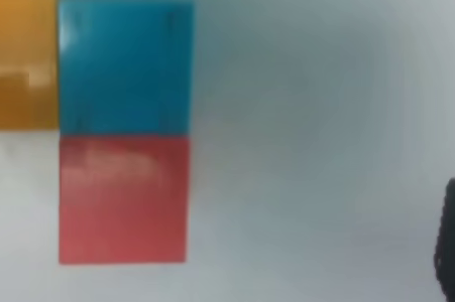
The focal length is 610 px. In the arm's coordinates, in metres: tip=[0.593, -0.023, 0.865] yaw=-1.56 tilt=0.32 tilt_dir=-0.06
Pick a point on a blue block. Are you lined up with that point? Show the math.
Blue block: at (125, 47)
Going straight down, the gripper lands at: (155, 140)
Offset right in the image ≈ -0.009 m
Offset up in the image ≈ 0.029 m
Image right, in the arm's axes = (cos(yaw), sin(yaw)) = (cos(-1.56), sin(-1.56)) = (0.011, -1.000)
Image up, in the arm's axes = (-sin(yaw), cos(yaw)) = (1.000, 0.011)
Move = offset right × image right + offset up × image up = -0.009 × (0.011, -1.000) + 0.029 × (1.000, 0.011) = (0.029, 0.009) m
New position = tip + move = (0.593, -0.023) + (0.029, 0.009) = (0.622, -0.014) m
Length of the move = √(0.029² + 0.009²) = 0.030 m
Lined up (within 0.02 m)? 0.030 ≥ 0.02, so no
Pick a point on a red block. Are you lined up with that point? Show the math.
Red block: at (123, 183)
Going straight down, the gripper lands at: (155, 140)
Offset right in the image ≈ -0.009 m
Offset up in the image ≈ -0.013 m
Image right, in the arm's axes = (cos(yaw), sin(yaw)) = (cos(-1.56), sin(-1.56)) = (0.011, -1.000)
Image up, in the arm's axes = (-sin(yaw), cos(yaw)) = (1.000, 0.011)
Move = offset right × image right + offset up × image up = -0.009 × (0.011, -1.000) + (-0.013) × (1.000, 0.011) = (-0.013, 0.009) m
New position = tip + move = (0.593, -0.023) + (-0.013, 0.009) = (0.580, -0.014) m
Length of the move = √((-0.013)² + 0.009²) = 0.016 m
Lined up (within 0.02 m)? 0.016 < 0.02, so yes
